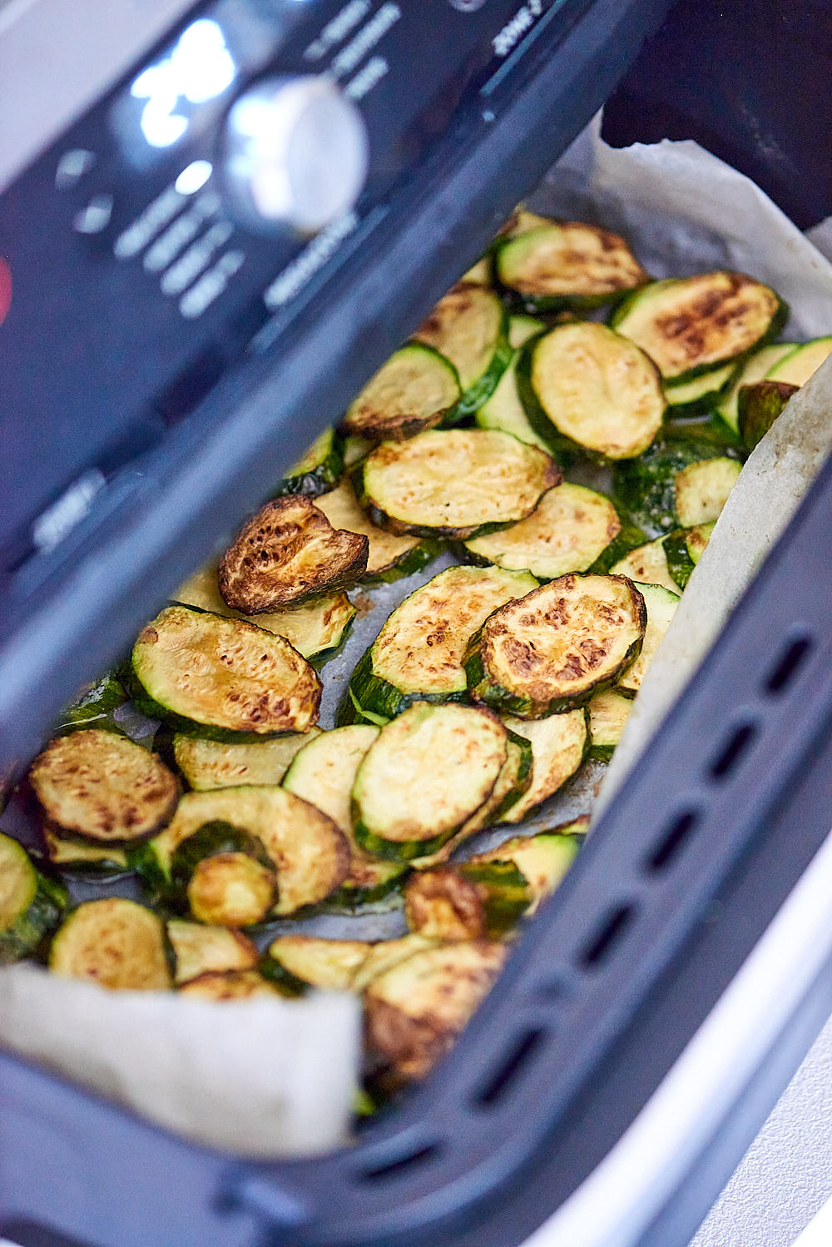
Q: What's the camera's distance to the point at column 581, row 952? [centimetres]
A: around 33.1 centimeters
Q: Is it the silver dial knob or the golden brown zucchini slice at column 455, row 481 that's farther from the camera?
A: the golden brown zucchini slice
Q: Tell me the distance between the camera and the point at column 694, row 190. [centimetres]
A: around 57.4 centimeters
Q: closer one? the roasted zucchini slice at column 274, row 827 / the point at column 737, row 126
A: the roasted zucchini slice at column 274, row 827
